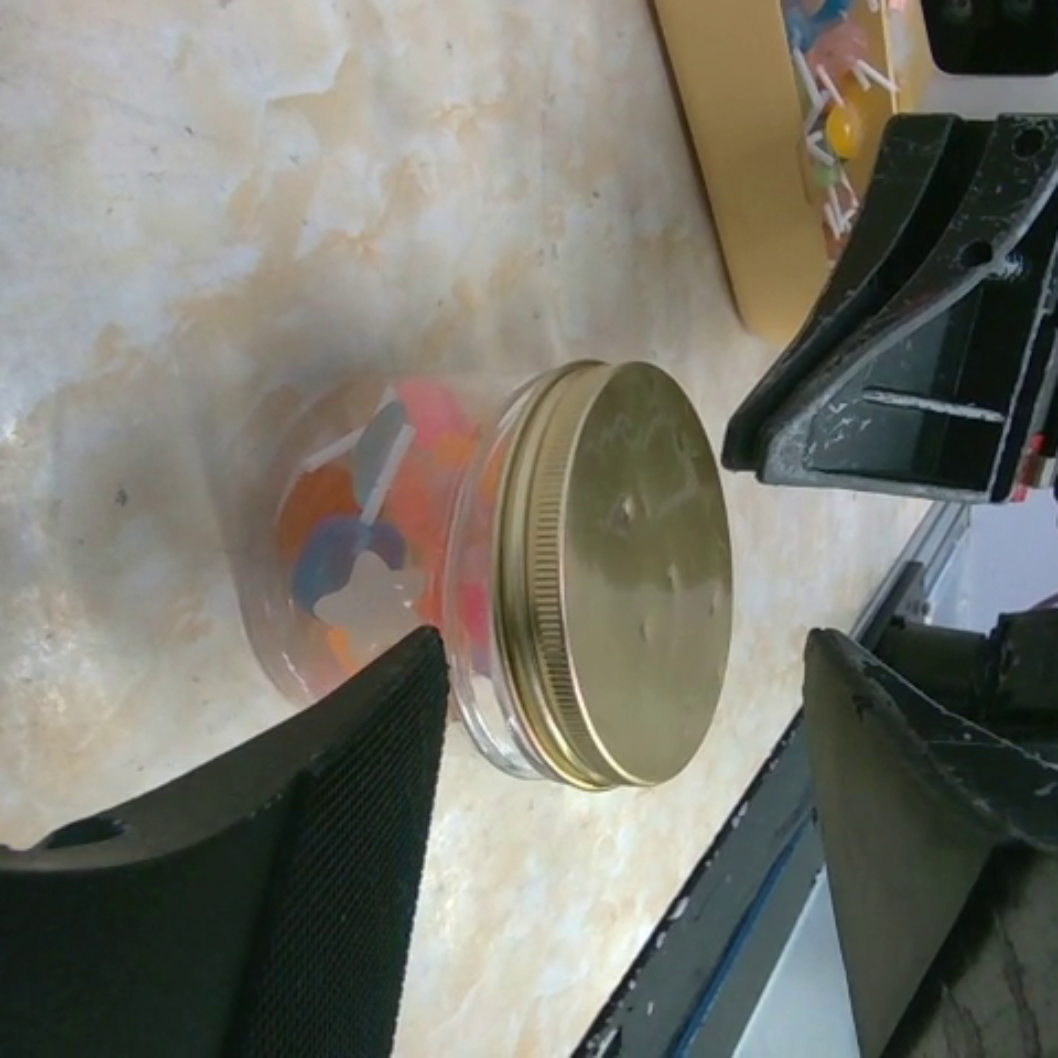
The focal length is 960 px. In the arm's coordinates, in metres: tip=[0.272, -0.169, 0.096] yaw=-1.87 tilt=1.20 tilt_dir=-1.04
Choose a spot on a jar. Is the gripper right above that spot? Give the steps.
Jar: pixel (497, 512)
Where the gripper would land: (540, 640)
Gap right in the picture ≈ 0.000 m
Gap up in the picture ≈ 0.021 m
Picture right, in the arm's axes = (cos(yaw), sin(yaw)) = (cos(-1.87), sin(-1.87)) = (-0.295, -0.956)
Picture up, in the arm's axes = (-sin(yaw), cos(yaw)) = (0.956, -0.295)
Move = gap right · picture right + gap up · picture up = 0.000 · (-0.295, -0.956) + 0.021 · (0.956, -0.295) = (0.020, -0.006) m
Target = tip + move = (0.272, -0.169) + (0.020, -0.006) = (0.292, -0.175) m
Length of the move = √(0.020² + (-0.006)²) = 0.021 m
Lined up (within 0.02 m)? 0.021 ≥ 0.02, so no
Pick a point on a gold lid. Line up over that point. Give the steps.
Gold lid: pixel (613, 556)
Where the gripper would land: (540, 640)
Gap right in the picture ≈ 0.017 m
Gap up in the picture ≈ 0.013 m
Picture right, in the arm's axes = (cos(yaw), sin(yaw)) = (cos(-1.87), sin(-1.87)) = (-0.295, -0.956)
Picture up, in the arm's axes = (-sin(yaw), cos(yaw)) = (0.956, -0.295)
Move = gap right · picture right + gap up · picture up = 0.017 · (-0.295, -0.956) + 0.013 · (0.956, -0.295) = (0.007, -0.020) m
Target = tip + move = (0.272, -0.169) + (0.007, -0.020) = (0.279, -0.189) m
Length of the move = √(0.007² + (-0.020)²) = 0.021 m
Lined up before the move (within 0.02 m)? 0.021 ≥ 0.02, so no
